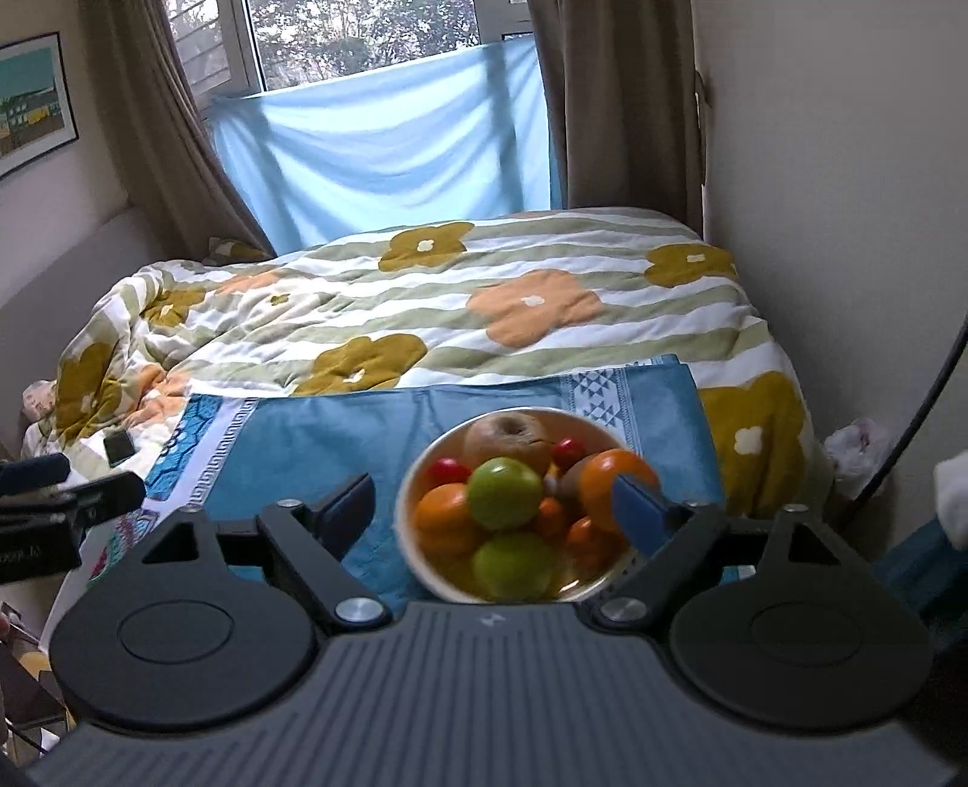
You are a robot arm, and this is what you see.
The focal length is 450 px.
If you're looking at the dark phone at x=120, y=448 in the image and want to look at the green apple at x=506, y=492 next, which way do you shift your gaze, left or right?
(a) left
(b) right
Answer: b
After rotating this photo by 180 degrees, is the dark phone at x=120, y=448 to the right or left of the green apple at x=506, y=492?
(a) right
(b) left
Answer: a
If the dark phone at x=120, y=448 and the green apple at x=506, y=492 were towed in a line straight toward the camera, would the green apple at x=506, y=492 be in front?
(a) yes
(b) no
Answer: a
